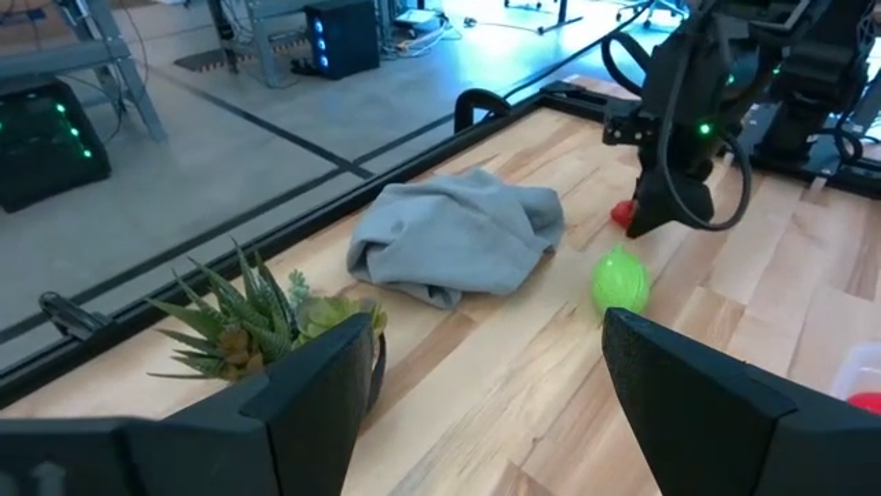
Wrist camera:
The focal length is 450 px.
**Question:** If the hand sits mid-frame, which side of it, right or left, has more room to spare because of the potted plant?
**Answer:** Right.

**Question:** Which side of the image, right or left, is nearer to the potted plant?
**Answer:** Left.

